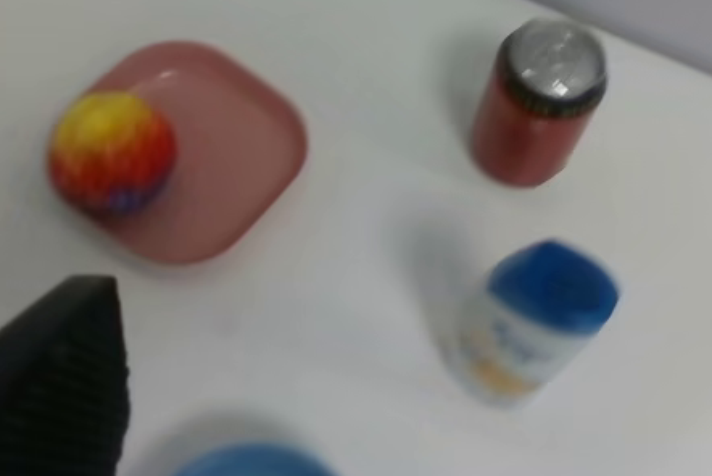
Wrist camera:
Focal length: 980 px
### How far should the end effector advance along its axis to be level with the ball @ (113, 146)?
Around 37.9 centimeters to go.

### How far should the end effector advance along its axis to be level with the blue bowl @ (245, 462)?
Around 27.0 centimeters to go.

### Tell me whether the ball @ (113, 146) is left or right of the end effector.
Left.

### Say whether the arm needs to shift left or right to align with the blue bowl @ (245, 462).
Pretty sure it's left.

